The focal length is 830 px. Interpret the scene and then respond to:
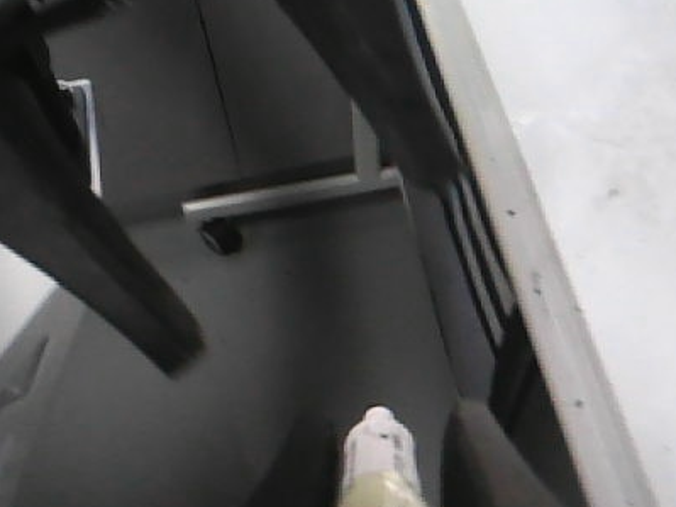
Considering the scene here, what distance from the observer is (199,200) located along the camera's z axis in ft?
4.360

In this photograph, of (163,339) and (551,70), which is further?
(551,70)

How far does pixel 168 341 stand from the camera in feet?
0.478

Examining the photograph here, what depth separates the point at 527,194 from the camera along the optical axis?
11.80 inches

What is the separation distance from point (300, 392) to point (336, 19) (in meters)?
1.055

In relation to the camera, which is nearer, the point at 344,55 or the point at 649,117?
the point at 344,55

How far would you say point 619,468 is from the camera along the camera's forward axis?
0.798 feet

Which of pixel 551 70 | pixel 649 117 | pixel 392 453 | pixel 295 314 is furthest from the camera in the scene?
pixel 295 314

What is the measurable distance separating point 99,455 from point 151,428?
78 millimetres

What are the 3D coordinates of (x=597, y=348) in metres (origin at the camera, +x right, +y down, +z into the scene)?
(0.083, 0.030, 0.261)

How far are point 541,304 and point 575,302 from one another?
0.012m

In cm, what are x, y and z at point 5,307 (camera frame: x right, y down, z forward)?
(-16.1, 2.6, 41.7)

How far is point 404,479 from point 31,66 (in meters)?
0.114

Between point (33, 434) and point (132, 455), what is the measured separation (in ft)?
2.319

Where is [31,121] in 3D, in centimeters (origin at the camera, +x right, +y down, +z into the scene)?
(-4.6, -2.0, 12.8)

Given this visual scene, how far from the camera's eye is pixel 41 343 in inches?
17.33

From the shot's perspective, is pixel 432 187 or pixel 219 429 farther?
pixel 219 429

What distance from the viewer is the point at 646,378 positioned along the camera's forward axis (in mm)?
245

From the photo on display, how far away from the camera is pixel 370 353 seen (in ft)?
3.851

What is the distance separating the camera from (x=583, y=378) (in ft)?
0.854

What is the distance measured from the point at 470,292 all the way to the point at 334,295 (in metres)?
0.695

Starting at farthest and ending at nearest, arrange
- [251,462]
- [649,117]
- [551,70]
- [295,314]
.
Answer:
[295,314]
[251,462]
[551,70]
[649,117]

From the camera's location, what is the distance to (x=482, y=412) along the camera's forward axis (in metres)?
0.106
